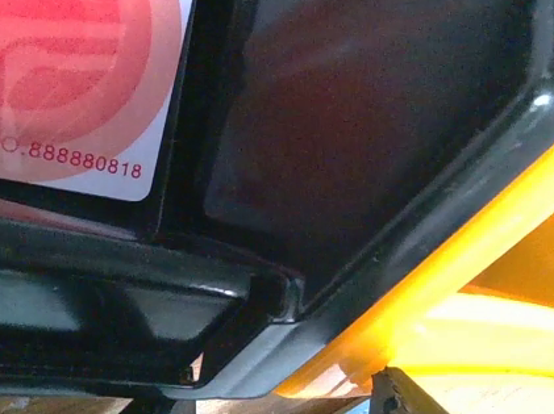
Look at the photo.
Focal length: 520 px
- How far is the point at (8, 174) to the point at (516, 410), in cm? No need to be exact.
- 19 cm
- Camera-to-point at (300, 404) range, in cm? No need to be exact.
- 13 cm
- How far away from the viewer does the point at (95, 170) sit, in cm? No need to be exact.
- 9 cm
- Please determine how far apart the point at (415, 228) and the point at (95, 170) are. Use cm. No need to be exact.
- 6 cm
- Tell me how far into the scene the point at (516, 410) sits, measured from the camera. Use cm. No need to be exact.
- 19 cm
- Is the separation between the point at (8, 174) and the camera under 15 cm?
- Yes
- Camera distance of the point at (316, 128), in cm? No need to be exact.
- 7 cm
